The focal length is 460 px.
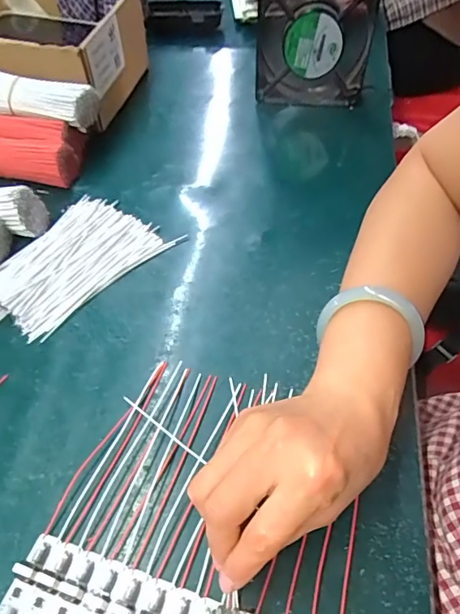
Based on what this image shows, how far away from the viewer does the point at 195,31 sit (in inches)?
28.27

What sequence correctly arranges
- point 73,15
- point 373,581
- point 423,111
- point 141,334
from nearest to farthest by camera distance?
1. point 373,581
2. point 141,334
3. point 73,15
4. point 423,111

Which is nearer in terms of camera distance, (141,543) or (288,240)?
(141,543)

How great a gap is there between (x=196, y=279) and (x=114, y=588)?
24.7cm

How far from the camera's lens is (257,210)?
468 mm

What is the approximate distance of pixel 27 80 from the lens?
53.3 cm

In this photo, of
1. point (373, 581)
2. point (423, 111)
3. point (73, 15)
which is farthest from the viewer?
point (423, 111)

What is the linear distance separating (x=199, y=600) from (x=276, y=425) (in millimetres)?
112

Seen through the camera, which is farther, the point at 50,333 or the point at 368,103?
the point at 368,103

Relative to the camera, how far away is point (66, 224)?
0.446 metres

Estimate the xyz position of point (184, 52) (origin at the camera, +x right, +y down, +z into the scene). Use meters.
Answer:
(-0.062, -0.330, 0.695)

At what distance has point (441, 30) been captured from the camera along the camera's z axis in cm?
103.8

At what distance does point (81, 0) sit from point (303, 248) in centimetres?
45.5

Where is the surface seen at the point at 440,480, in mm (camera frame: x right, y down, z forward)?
(158, 132, 331)

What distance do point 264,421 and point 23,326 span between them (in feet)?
0.782

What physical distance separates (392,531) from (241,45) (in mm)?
657

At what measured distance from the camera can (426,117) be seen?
47.66 inches

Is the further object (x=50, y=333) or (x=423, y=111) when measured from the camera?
(x=423, y=111)

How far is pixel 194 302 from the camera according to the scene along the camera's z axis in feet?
1.278

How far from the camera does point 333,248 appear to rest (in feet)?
1.401

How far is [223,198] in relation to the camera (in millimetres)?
479

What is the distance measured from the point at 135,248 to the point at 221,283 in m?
0.090

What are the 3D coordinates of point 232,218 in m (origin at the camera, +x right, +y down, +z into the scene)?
(0.002, -0.077, 0.457)
